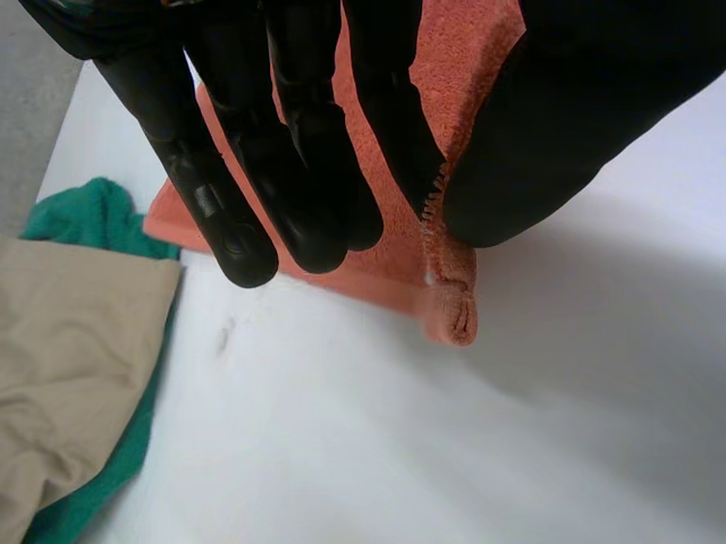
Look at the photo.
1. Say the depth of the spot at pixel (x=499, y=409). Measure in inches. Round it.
Estimated at 8 inches.
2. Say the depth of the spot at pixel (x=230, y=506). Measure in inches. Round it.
Estimated at 11 inches.
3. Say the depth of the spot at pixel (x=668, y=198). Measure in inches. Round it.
Estimated at 7 inches.
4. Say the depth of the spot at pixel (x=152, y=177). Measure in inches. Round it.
Estimated at 17 inches.
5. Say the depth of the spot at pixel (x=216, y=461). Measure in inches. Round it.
Estimated at 11 inches.
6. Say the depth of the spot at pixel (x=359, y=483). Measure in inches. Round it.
Estimated at 9 inches.
